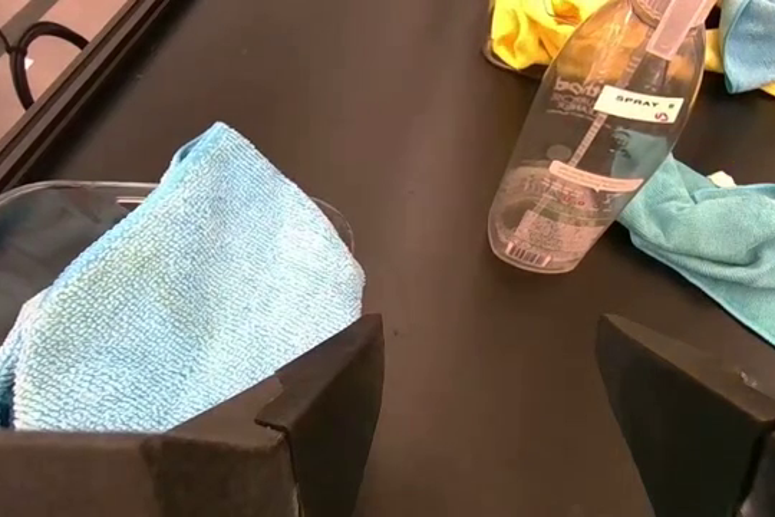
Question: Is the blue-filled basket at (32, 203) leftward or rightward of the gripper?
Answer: left

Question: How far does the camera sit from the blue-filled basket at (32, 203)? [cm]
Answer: 31.1 cm

